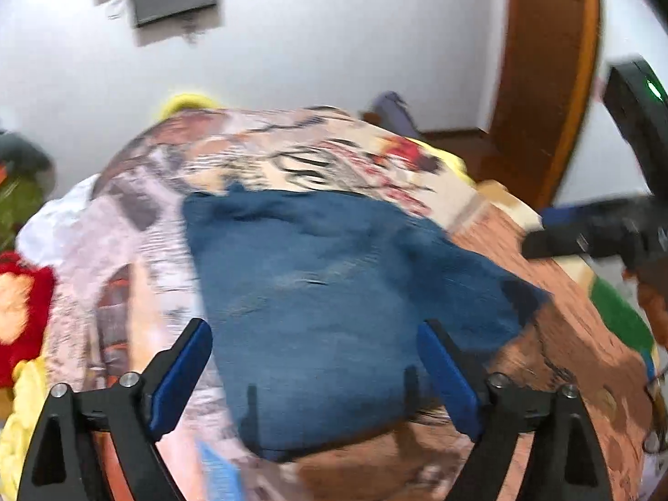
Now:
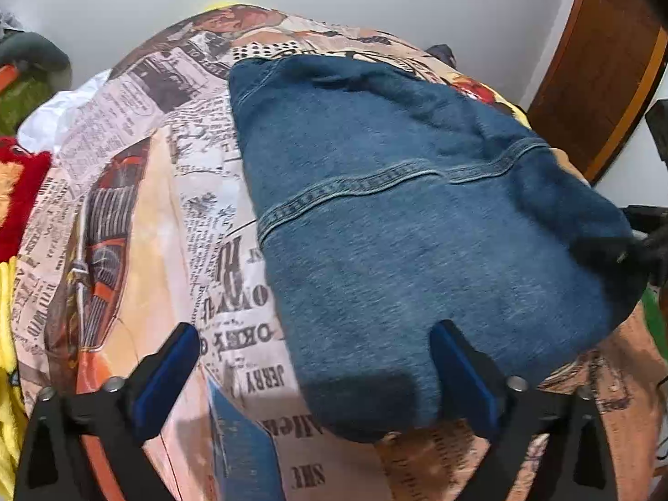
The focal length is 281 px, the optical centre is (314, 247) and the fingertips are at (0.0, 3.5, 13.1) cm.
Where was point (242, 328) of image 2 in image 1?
[213, 400]
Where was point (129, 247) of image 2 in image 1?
[131, 349]
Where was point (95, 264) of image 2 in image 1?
[108, 363]
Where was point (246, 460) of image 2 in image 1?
[222, 487]
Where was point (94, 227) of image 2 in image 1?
[103, 336]
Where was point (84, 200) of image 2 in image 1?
[90, 315]
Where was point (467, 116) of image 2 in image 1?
[344, 218]
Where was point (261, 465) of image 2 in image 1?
[233, 490]
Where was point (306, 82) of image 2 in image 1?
[228, 218]
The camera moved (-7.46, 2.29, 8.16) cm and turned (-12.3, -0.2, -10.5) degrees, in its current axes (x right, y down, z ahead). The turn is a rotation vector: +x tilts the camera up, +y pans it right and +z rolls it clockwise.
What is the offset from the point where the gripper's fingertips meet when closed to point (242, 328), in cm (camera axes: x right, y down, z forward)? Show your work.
Match in image 1: (213, 400)
Lens distortion: too large to triangulate
Depth ≈ 18.6 cm
Right of the camera ≈ -5.0 cm
Down from the camera ≈ 5.7 cm
From the fingertips = (right, down, depth) − fingertips = (-5.0, 5.7, 18.6) − (0.0, 3.5, 13.1) = (-5.0, 2.2, 5.5) cm
Is that point where the fingertips would close? no
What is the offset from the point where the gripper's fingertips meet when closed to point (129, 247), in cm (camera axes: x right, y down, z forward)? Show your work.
Match in image 1: (131, 349)
Lens distortion: too large to triangulate
Depth ≈ 22.4 cm
Right of the camera ≈ -17.4 cm
Down from the camera ≈ 0.1 cm
From the fingertips = (right, down, depth) − fingertips = (-17.4, 0.1, 22.4) − (0.0, 3.5, 13.1) = (-17.4, -3.4, 9.3) cm
Is that point where the fingertips would close? no
